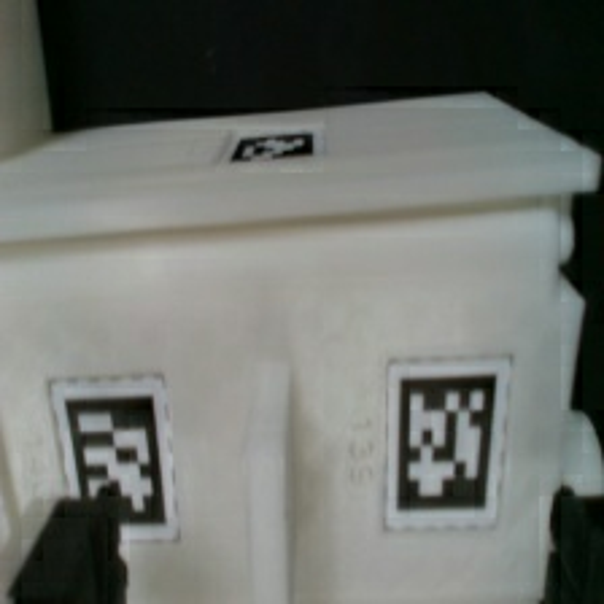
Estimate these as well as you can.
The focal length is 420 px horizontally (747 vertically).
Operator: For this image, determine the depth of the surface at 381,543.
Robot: It's about 101 millimetres away.
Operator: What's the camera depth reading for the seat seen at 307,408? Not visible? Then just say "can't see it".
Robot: can't see it
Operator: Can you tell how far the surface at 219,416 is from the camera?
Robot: I'd say 95 millimetres.
